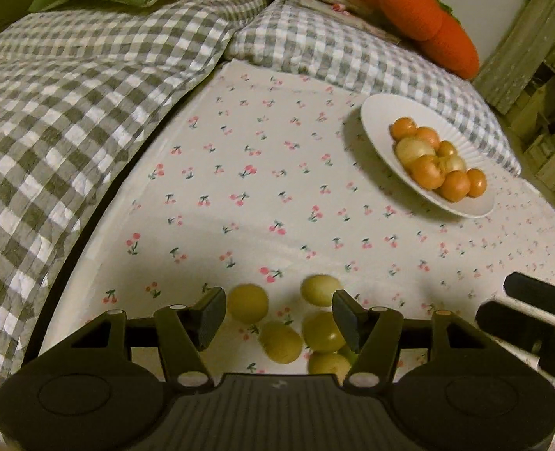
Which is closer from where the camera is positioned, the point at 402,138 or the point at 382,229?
the point at 382,229

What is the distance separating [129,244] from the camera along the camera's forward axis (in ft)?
0.681

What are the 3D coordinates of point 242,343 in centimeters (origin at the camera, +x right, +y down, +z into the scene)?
(-2.5, 8.2, 19.0)

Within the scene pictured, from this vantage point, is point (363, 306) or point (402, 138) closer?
point (363, 306)

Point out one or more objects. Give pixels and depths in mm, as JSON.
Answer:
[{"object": "cherry cloth", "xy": [272, 163], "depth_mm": 289}]

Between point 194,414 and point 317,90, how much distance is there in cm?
42.0

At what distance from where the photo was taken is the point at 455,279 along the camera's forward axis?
264 millimetres

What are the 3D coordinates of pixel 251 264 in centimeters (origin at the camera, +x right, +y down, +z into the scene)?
(-2.0, 3.1, 22.4)

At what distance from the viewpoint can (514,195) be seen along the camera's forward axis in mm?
412

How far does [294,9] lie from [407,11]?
0.208 meters

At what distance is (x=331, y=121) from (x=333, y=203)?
0.136 metres

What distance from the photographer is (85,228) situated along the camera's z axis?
0.684ft

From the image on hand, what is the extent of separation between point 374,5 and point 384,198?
0.452 m

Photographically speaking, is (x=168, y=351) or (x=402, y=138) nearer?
(x=168, y=351)

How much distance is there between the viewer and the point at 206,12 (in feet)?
1.038

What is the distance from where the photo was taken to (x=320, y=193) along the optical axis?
28.2 centimetres

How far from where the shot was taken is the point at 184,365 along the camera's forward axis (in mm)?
64

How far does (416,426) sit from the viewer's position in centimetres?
4.2
